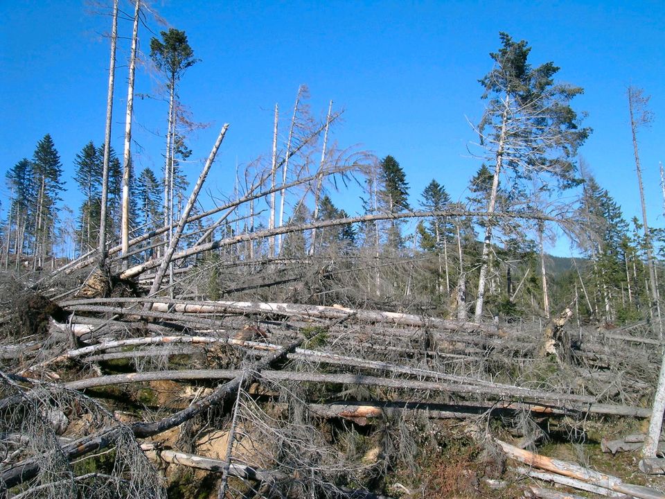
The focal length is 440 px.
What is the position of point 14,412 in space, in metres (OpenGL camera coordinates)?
(-2.50, -1.28, -3.49)

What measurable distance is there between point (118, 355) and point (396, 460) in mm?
3974

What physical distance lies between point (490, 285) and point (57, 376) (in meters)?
13.4

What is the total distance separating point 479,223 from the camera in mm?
8797

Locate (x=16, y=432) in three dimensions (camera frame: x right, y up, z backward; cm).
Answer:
(-262, -152, -368)

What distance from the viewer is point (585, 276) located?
2894cm

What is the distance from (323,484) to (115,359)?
3.71 metres

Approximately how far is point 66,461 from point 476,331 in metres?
6.14

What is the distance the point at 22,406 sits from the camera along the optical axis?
159 inches

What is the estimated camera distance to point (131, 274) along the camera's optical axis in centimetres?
823

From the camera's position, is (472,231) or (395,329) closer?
(395,329)

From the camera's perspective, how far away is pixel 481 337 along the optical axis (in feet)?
24.3

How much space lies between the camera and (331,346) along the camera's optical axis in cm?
661

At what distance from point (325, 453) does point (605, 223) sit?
5887 millimetres

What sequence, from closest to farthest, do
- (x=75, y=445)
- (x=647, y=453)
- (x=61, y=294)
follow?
1. (x=75, y=445)
2. (x=647, y=453)
3. (x=61, y=294)

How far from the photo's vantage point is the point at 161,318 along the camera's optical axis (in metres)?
6.71

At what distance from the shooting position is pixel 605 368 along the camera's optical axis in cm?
784

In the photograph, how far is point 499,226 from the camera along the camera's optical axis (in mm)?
8586

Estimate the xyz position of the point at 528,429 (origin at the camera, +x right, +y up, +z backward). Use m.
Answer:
(2.77, -2.53, -6.25)

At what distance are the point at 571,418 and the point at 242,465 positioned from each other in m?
4.89

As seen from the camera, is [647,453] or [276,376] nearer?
[276,376]

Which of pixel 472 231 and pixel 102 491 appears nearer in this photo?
pixel 102 491

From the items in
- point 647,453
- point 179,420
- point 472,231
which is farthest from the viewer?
point 472,231
